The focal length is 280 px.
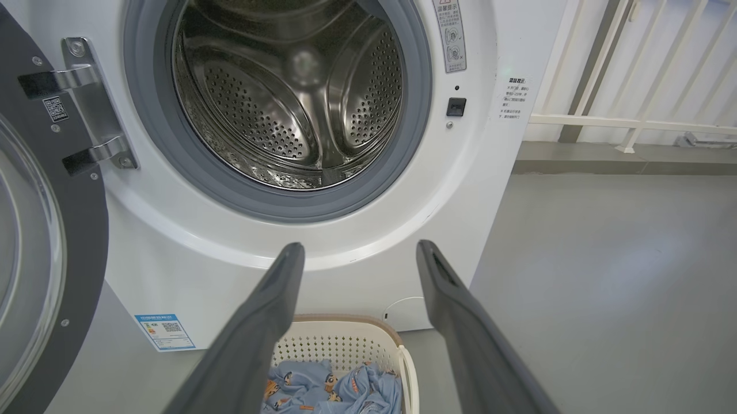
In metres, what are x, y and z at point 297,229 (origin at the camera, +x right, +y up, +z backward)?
(-0.103, -0.039, -0.416)

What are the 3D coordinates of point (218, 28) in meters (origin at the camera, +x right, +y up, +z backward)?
(-0.283, 0.331, -0.524)

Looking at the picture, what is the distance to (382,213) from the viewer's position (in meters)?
0.418

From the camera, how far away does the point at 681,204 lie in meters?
1.080

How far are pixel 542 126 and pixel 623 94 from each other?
0.354 metres

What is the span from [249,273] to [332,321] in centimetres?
15.2

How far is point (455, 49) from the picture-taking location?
0.307 metres

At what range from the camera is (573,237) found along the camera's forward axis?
2.917ft

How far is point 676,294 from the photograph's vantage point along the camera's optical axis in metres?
0.700

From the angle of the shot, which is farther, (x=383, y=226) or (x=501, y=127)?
(x=383, y=226)

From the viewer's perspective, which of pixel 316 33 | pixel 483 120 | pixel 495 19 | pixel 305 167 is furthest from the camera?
pixel 305 167

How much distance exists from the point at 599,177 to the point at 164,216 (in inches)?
62.93

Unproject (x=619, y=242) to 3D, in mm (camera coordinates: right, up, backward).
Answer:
(795, -127, -877)

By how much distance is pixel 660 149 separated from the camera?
1425 millimetres

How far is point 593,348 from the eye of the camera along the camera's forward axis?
0.572 metres

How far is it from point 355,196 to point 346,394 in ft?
0.901

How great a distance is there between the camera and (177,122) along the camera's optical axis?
1.067 ft

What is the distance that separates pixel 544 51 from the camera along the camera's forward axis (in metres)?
0.304

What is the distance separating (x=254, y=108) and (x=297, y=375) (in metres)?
0.524

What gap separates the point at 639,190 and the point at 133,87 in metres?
1.655

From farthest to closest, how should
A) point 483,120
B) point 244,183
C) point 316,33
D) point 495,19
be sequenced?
point 316,33 → point 244,183 → point 483,120 → point 495,19

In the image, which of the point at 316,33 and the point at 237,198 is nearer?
the point at 237,198
